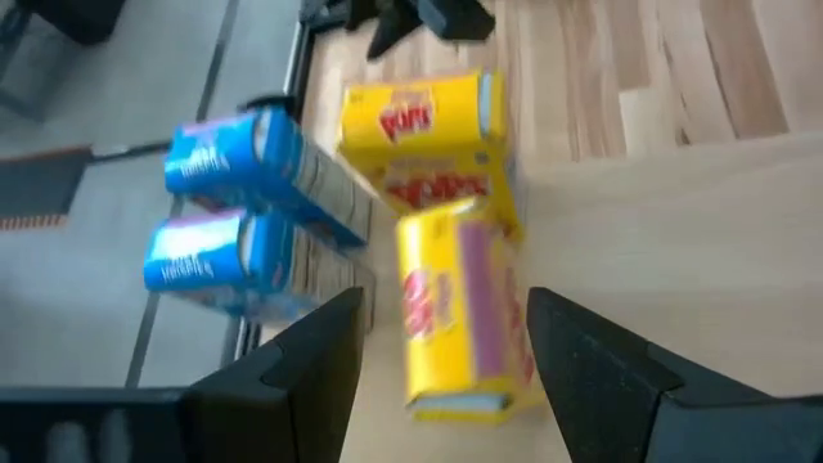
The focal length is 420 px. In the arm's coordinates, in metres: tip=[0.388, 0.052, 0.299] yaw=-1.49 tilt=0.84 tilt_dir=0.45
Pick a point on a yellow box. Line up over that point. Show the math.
Yellow box: at (457, 317)
Going straight down, the gripper lands at: (498, 342)
Gap right in the picture ≈ -0.013 m
Gap up in the picture ≈ 0.010 m
Picture right, in the arm's axes = (cos(yaw), sin(yaw)) = (cos(-1.49), sin(-1.49)) = (0.081, -0.997)
Picture up, in the arm's axes = (-sin(yaw), cos(yaw)) = (0.997, 0.081)
Move = gap right · picture right + gap up · picture up = -0.013 · (0.081, -0.997) + 0.010 · (0.997, 0.081) = (0.009, 0.014) m
Target = tip + move = (0.388, 0.052) + (0.009, 0.014) = (0.397, 0.066) m
Distance to move = √(0.009² + 0.014²) = 0.017 m
Lined up to begin with (within 0.02 m)? 0.017 < 0.02, so yes
